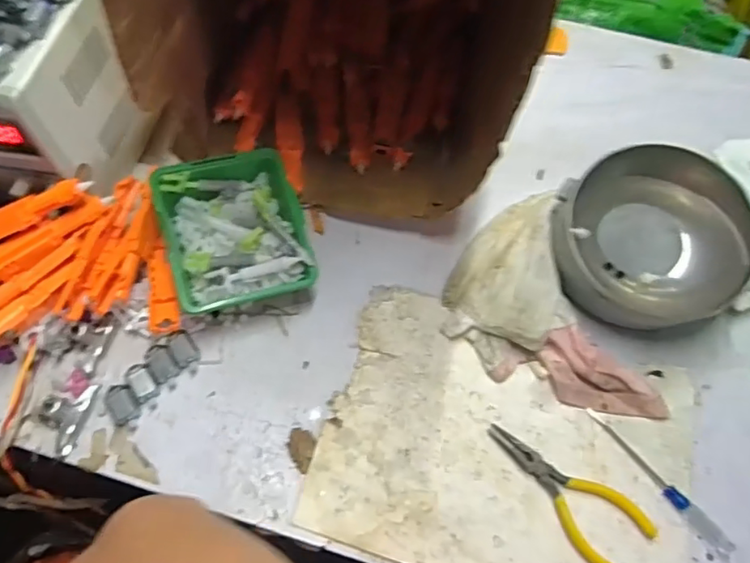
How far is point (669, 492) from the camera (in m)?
0.43
